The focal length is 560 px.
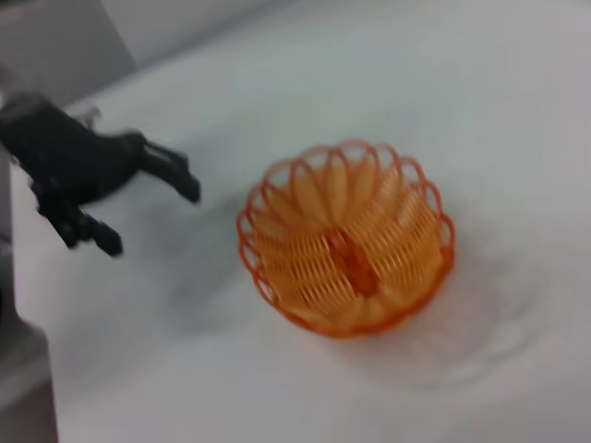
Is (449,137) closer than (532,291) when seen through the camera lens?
No

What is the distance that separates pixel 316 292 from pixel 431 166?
0.145 m

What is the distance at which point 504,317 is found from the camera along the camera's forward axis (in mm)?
311

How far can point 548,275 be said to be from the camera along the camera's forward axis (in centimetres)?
32.2

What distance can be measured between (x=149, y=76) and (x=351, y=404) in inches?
24.65

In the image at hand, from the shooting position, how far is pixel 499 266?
338 millimetres

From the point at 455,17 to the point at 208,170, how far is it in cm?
31.6

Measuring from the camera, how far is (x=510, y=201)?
1.230 feet

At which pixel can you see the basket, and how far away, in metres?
[346, 247], 0.381 metres

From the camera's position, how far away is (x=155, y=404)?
34.9 centimetres

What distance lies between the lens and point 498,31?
1.821ft

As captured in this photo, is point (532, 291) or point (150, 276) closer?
point (532, 291)

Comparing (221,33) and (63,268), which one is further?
(221,33)

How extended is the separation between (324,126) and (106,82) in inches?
24.95

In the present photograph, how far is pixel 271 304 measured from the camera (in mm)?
361

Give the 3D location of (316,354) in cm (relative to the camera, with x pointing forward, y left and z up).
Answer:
(33.5, -0.9, -7.9)

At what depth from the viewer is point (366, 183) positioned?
0.402m

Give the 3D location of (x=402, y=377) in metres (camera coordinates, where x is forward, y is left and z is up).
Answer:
(0.305, -0.054, -0.084)
